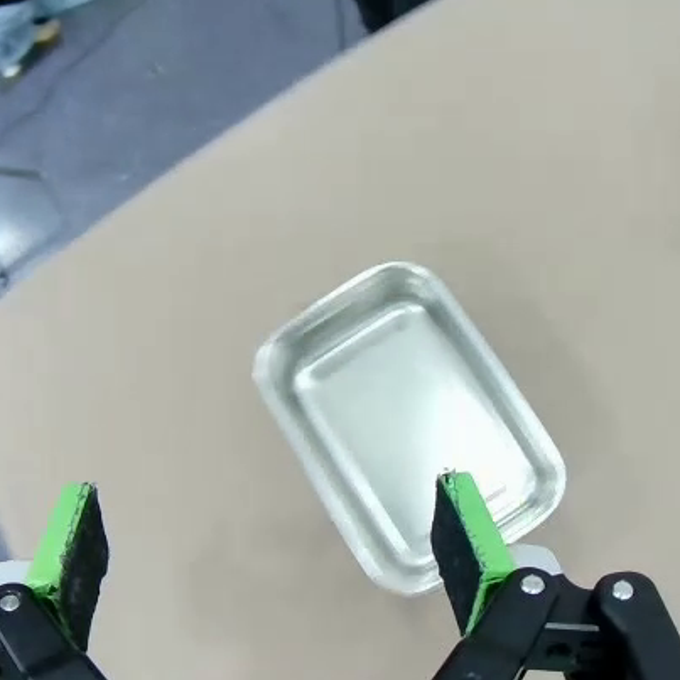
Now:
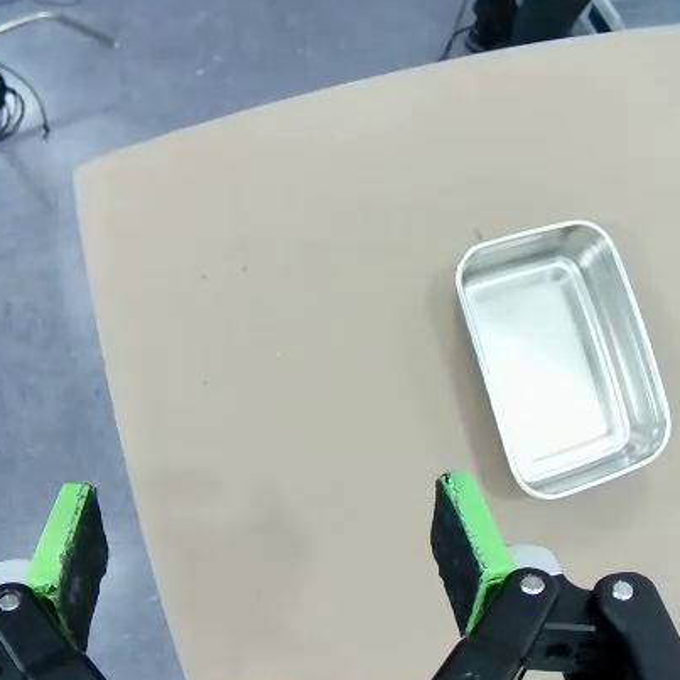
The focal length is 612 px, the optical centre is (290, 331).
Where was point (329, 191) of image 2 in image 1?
[147, 312]
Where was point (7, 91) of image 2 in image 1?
out of view
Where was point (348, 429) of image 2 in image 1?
[220, 549]
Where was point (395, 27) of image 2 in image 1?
[295, 67]
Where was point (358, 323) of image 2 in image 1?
[203, 440]
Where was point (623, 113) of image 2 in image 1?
[440, 104]
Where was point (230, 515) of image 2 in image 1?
[140, 653]
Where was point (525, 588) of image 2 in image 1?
on the gripper
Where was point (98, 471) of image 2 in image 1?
hidden
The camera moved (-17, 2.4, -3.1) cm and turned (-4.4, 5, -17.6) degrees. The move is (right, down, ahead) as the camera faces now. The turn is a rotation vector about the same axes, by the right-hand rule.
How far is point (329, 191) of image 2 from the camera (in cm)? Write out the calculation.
Match in image 1: (147, 312)
Lens distortion: small
Corrected for the turn = (147, 312) rotated by (4.4, -5, 17.6) degrees = (109, 212)
Shift in x = 109 - 329 = -220 px
Pixels from centre = 109 - 290 = -181 px
Depth = (focal length * move right - pixels from centre * move ahead) / shift = (612 * (-17) - (-181) * (-3.1)) / (-220) = (-10404 - 561.1) / (-220) = -10965.1 / (-220) = 49.8 cm
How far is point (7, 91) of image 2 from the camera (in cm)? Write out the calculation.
Match in image 1: out of view, so can't triangulate
Depth ≈ 161.3 cm
